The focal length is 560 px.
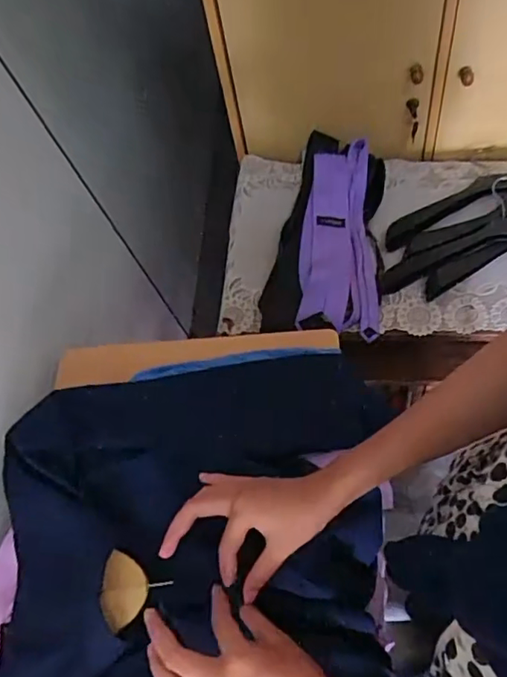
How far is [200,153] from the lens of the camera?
1119 mm

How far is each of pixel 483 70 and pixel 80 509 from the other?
0.89 metres

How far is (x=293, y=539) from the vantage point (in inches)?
17.70

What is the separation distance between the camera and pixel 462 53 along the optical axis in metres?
0.89

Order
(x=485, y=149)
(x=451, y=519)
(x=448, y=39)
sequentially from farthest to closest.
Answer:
1. (x=485, y=149)
2. (x=448, y=39)
3. (x=451, y=519)

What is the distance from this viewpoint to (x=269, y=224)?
104.0 centimetres

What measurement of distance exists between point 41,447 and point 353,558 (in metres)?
0.39

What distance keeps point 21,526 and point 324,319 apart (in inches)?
19.33

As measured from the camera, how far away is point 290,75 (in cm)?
102.7

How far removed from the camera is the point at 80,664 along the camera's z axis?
569 mm

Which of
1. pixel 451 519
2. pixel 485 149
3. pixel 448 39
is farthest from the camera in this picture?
pixel 485 149

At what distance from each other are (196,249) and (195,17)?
1.384ft

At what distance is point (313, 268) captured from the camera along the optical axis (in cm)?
86.9

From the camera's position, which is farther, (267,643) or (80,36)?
(80,36)

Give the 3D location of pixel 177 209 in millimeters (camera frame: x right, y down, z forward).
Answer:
(-145, -254, 1174)

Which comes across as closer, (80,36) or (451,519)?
(451,519)

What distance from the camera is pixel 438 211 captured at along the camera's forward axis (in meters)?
0.96

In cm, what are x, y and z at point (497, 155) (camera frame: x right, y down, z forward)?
(46.1, -34.3, 103.2)

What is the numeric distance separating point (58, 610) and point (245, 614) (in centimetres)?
26.1

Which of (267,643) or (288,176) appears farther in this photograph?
(288,176)

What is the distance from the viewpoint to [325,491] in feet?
1.48

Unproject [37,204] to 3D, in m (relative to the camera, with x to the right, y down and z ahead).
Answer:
(-0.397, -0.246, 1.134)

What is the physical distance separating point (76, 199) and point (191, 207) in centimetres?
21.6
